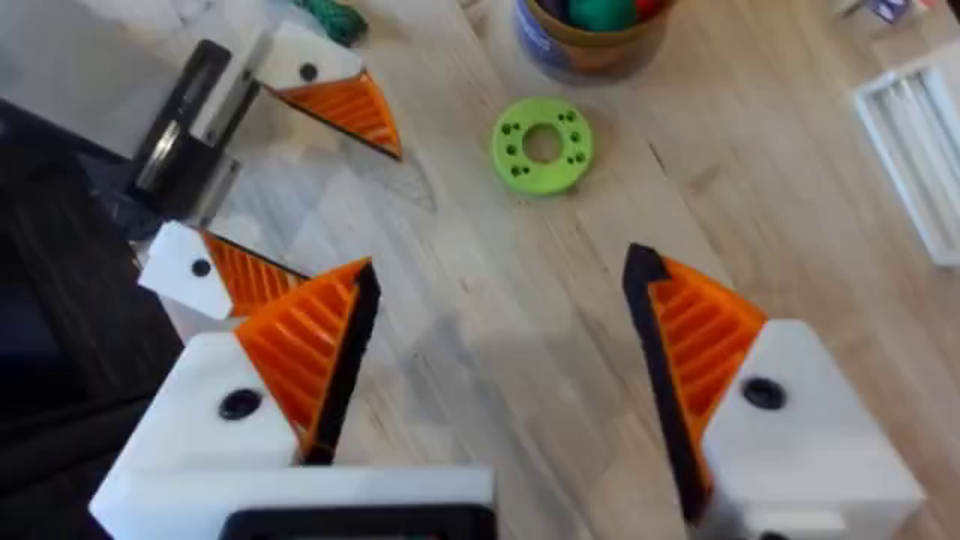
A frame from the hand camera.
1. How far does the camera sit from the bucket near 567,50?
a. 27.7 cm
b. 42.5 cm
b
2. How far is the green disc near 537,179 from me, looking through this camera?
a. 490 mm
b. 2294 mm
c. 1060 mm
a
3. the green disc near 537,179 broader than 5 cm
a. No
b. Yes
b
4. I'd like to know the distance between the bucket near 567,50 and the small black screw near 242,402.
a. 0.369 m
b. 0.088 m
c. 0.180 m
a
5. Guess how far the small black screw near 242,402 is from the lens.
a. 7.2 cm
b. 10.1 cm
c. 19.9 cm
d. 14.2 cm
d
